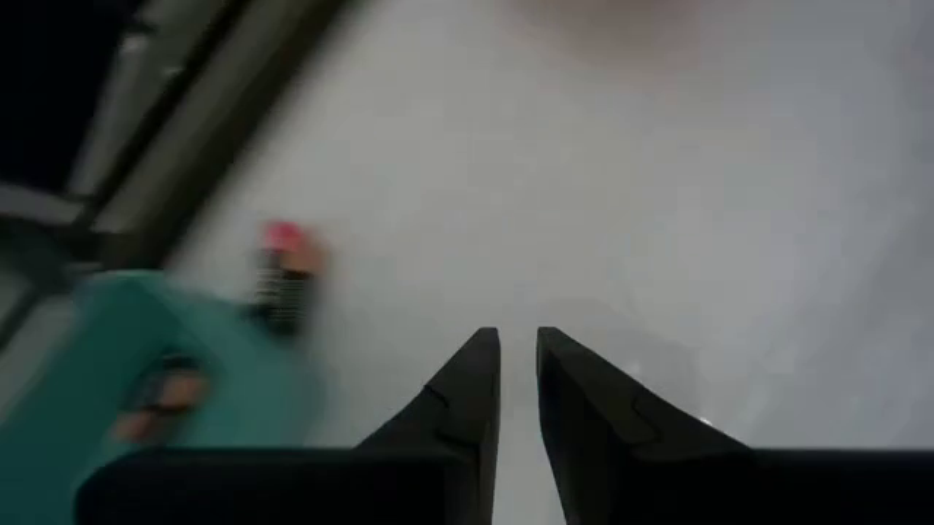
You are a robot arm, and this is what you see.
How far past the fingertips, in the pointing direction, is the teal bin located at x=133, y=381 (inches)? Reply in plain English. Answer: Looking down the gripper's axis, the fingertips are behind the teal bin located at x=133, y=381 by 4.3 inches.
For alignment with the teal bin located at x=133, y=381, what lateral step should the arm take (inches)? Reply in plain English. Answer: The horizontal offset in the image from the tool tip to the teal bin located at x=133, y=381 is 7.2 inches to the left.
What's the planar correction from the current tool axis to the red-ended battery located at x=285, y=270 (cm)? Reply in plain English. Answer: Aligning the claw with the red-ended battery located at x=285, y=270 in the gripper's own frame takes 10.1 centimeters to the left and 2.5 centimeters down.
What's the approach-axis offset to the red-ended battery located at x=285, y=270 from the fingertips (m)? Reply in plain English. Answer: Along the tool axis, the red-ended battery located at x=285, y=270 sits beyond the tool tip by 0.119 meters.
